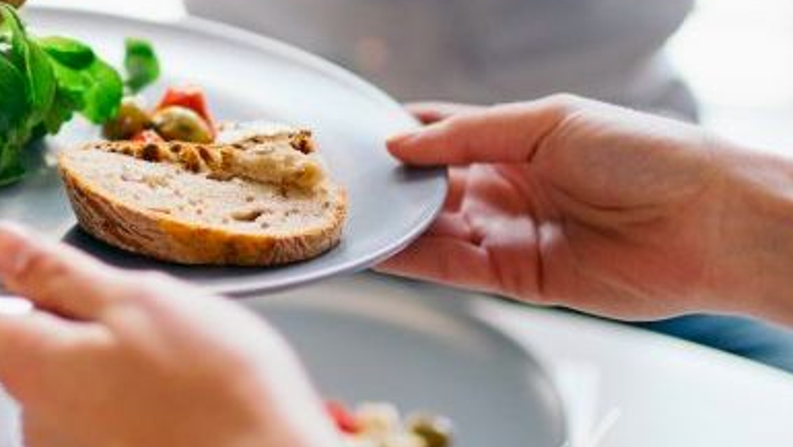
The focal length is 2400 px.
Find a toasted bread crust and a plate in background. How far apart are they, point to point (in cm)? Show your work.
Toasted bread crust: at (198, 231), depth ~ 81.4 cm
Plate in background: at (429, 377), depth ~ 103.5 cm
Gap across the image ~ 13.1 cm
Depth gap = 103.5 - 81.4 = 22.1 cm
Straight-line distance = sqrt(gap across the image**2 + depth gap**2) = sqrt(13.1**2 + 22.1**2) = 25.7 cm
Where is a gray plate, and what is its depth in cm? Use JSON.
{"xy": [36, 198], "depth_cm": 85.7}
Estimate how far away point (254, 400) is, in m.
0.684
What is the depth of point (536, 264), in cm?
97.6
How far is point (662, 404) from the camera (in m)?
1.030
